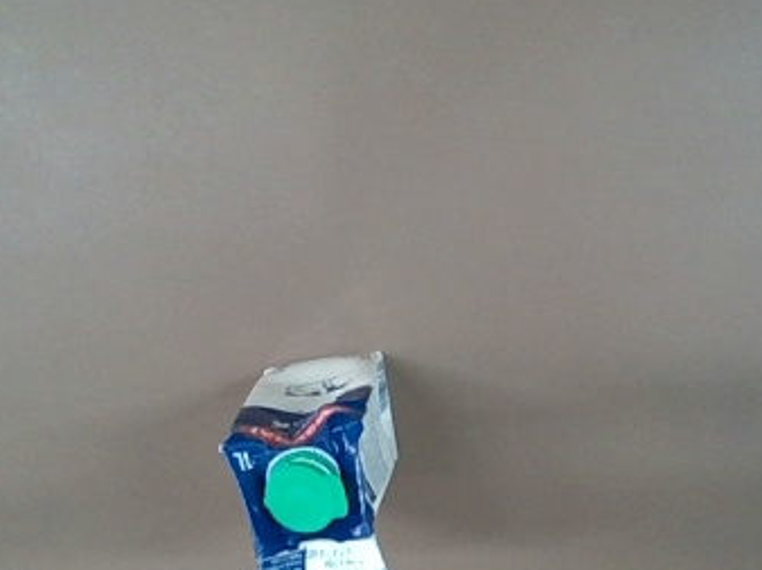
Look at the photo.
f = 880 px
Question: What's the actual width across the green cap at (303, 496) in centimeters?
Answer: 3.3 centimetres.

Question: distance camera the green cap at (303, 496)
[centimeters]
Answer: 35.3 centimetres.

